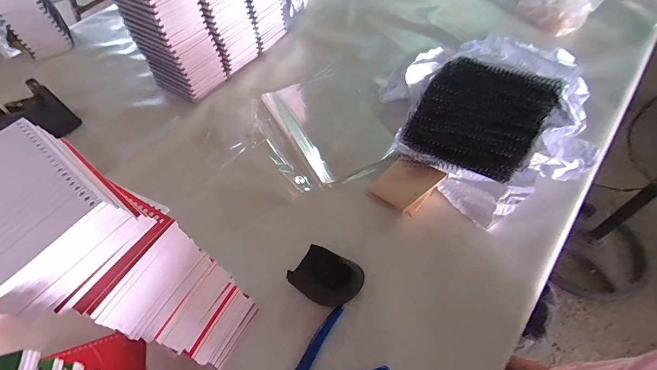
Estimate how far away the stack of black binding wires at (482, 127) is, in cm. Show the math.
Opposite edges: (423, 92), (539, 134)
Real span ≈ 19.0 cm
Span in the image = sqrt((539 - 423)^2 + (134 - 92)^2) = 123 px
Focal length ≈ 350 px
Depth = focal length * real span / span in the image = 350 * 19.0 / 123 = 54.1 cm
